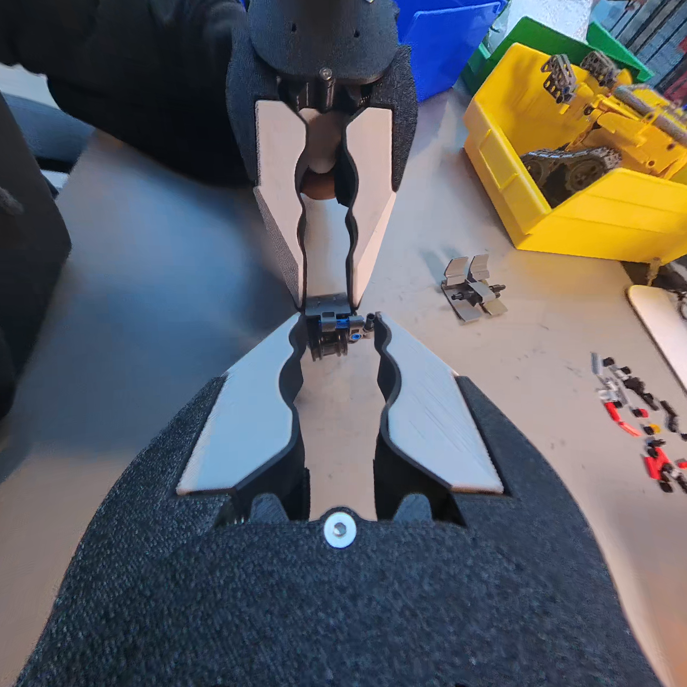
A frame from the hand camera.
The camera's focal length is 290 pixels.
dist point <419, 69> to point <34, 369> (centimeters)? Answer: Around 46.0 centimetres.
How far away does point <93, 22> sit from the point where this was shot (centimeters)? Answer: Looks like 19.9 centimetres.
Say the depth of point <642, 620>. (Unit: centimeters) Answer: Around 17.7 centimetres.
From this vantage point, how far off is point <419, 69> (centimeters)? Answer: Close to 34.0 centimetres.
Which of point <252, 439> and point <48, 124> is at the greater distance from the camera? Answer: Point <48, 124> is more distant.
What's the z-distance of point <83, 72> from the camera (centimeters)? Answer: Somewhere near 21.5 centimetres.
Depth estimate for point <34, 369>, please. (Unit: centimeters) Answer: 15.0 centimetres, roughly.
